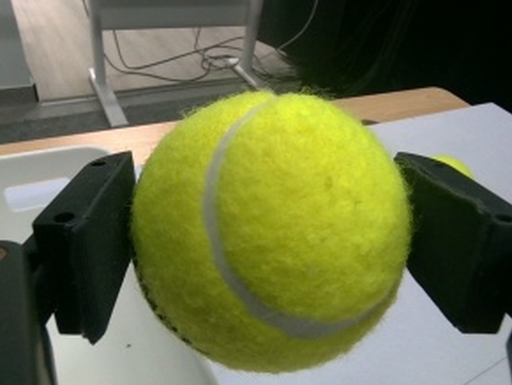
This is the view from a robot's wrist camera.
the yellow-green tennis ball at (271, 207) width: 5 cm.
